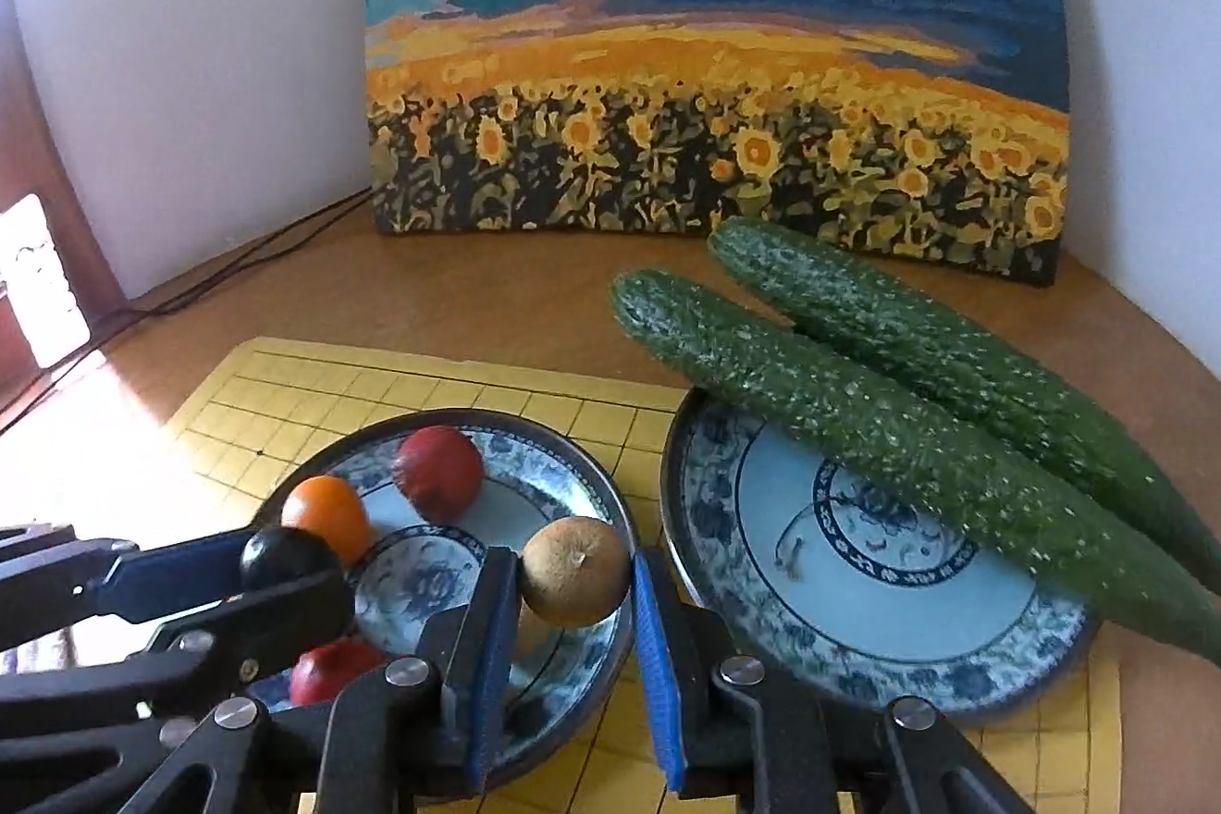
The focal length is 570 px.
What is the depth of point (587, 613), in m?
0.112
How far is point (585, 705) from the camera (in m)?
0.137
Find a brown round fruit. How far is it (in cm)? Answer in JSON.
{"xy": [575, 571], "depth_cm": 11.1}
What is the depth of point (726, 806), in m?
0.124
